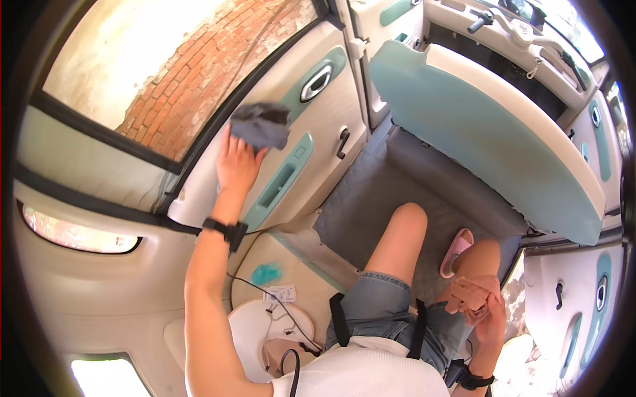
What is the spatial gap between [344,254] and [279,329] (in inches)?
19.99

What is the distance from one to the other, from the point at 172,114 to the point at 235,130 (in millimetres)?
1054

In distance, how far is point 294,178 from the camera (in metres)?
0.552

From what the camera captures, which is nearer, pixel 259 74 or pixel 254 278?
pixel 259 74

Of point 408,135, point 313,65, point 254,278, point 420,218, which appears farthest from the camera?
point 408,135

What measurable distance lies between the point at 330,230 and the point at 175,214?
2.469ft

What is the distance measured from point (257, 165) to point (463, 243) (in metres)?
0.892

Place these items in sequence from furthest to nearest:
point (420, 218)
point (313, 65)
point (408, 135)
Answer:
point (408, 135) → point (420, 218) → point (313, 65)

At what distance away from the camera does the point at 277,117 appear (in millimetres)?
401

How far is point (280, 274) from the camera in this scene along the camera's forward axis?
0.601 metres

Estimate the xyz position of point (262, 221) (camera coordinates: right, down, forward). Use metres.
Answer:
(-0.173, 0.073, 0.549)

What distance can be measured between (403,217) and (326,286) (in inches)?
11.95

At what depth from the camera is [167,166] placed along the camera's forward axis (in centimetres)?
30.5

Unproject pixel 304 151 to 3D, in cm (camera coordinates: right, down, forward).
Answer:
(-5.6, -12.2, 55.3)

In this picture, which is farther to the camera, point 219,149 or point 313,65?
point 313,65

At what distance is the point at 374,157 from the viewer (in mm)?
1025

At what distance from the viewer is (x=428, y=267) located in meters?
0.819

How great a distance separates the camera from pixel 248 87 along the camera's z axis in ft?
1.161

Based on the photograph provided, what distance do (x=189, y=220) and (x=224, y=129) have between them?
217 millimetres

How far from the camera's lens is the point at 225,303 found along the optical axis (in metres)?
0.649

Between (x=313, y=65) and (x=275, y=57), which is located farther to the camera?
(x=313, y=65)

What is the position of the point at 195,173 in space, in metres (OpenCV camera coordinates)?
(-0.259, -0.045, 0.350)

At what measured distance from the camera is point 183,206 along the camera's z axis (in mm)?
356
